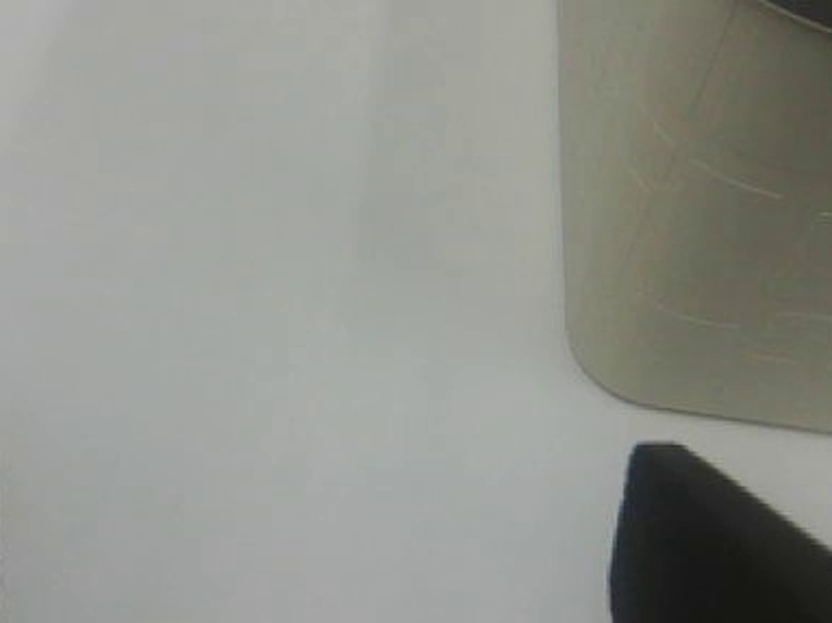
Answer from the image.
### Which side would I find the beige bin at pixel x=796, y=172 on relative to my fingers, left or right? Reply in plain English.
Looks like right.

